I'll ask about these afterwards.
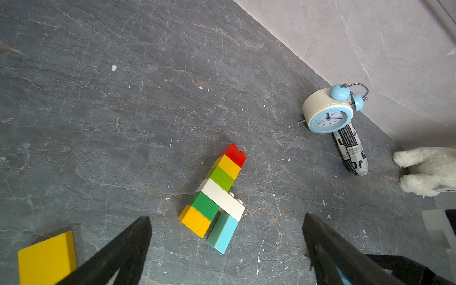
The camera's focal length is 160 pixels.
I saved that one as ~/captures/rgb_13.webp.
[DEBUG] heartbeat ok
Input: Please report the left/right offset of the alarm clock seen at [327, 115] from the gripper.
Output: 0.207 metres right
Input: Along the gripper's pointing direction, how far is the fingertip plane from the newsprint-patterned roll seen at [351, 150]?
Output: 0.253 metres
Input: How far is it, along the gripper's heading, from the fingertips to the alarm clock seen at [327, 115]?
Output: 0.248 metres
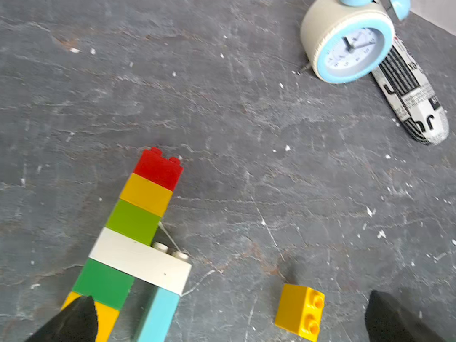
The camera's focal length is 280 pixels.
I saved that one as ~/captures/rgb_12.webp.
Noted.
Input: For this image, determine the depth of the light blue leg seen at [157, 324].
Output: 0.179 metres
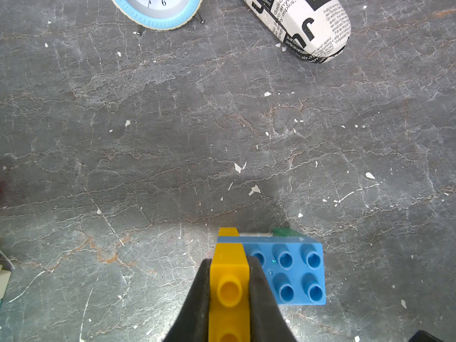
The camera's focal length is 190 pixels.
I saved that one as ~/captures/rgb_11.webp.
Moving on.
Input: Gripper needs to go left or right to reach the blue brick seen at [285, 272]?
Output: right
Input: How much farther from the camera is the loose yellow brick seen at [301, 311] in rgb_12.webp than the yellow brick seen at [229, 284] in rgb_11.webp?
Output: 0.140 metres
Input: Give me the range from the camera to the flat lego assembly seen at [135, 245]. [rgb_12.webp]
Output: 0.189 metres
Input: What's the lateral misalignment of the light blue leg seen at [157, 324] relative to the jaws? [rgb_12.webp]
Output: 0.047 metres left
